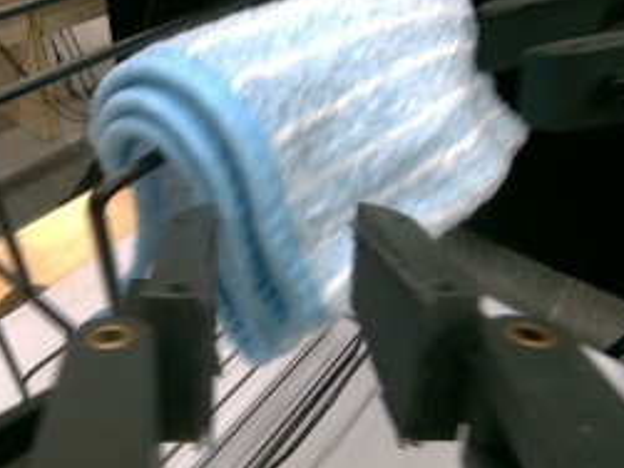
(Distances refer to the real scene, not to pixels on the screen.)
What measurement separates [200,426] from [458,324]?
0.04 metres

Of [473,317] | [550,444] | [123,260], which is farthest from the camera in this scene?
[123,260]

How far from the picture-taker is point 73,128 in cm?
165.5

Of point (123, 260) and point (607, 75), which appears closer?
point (607, 75)

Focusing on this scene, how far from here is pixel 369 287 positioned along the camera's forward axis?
0.10 m

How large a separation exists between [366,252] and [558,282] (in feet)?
4.92

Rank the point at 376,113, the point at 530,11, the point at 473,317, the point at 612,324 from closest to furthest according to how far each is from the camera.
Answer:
the point at 473,317 < the point at 376,113 < the point at 530,11 < the point at 612,324

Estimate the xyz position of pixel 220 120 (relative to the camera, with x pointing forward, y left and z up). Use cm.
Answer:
(12.6, 2.2, 2.7)

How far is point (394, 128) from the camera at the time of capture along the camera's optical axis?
0.545ft

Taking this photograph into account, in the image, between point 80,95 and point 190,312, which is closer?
point 190,312

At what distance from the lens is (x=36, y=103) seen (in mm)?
1522

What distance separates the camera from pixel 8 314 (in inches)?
15.47

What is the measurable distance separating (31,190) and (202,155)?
1.49m

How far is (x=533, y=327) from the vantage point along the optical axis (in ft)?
0.24

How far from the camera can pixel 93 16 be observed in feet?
5.00

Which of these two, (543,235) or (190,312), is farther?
(543,235)

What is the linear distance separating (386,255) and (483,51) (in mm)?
132

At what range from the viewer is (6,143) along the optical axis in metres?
1.55

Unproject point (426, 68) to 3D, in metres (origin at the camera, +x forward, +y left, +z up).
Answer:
(0.175, -0.035, 0.052)

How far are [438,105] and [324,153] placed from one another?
49mm

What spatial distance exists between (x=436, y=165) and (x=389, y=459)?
243 millimetres

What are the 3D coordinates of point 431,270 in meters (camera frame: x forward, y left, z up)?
(0.082, -0.017, -0.005)

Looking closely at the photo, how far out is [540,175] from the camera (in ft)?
4.37
